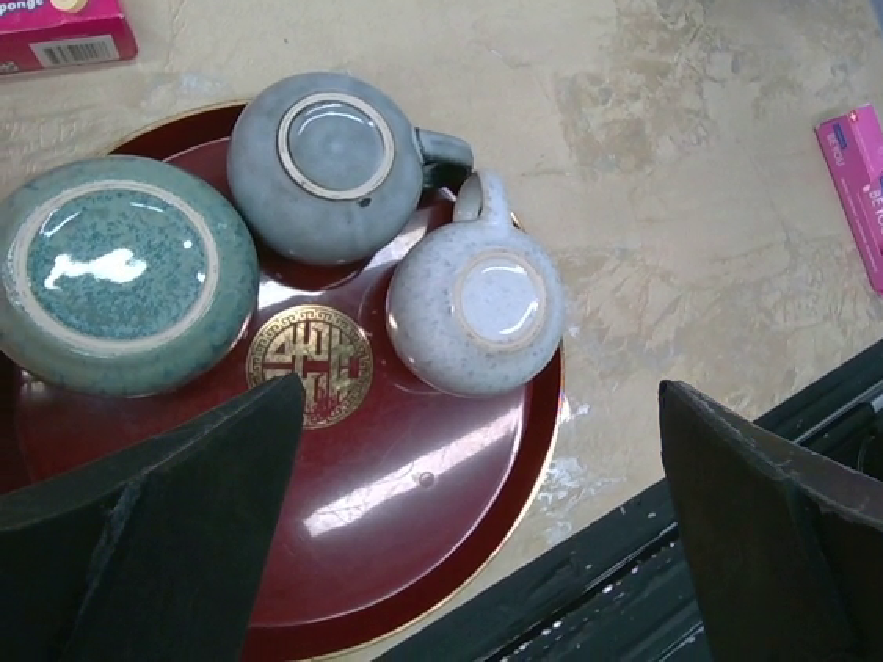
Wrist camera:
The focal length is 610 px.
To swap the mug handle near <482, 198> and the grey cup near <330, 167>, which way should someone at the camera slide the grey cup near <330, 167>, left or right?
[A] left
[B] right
[B] right
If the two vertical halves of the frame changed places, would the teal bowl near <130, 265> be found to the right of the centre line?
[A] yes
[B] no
[A] yes
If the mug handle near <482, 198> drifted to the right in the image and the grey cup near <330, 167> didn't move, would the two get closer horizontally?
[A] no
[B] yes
[A] no
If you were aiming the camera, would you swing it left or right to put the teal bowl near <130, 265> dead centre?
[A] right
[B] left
[B] left
